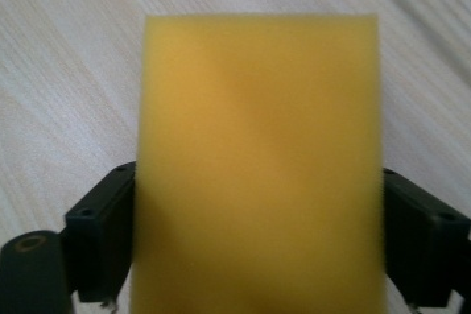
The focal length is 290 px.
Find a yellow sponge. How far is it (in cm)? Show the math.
Location: (259, 243)
Edge pixels: (137, 164), (380, 164)
Apparent size = 380 - 137 = 243 px
True size ≈ 6.8 cm
Depth = focal length × true size / apparent size = 290 × 6.8 / 243 = 8.1 cm
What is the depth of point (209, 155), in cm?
7.9
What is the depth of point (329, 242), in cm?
7.7
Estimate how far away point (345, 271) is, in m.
0.076
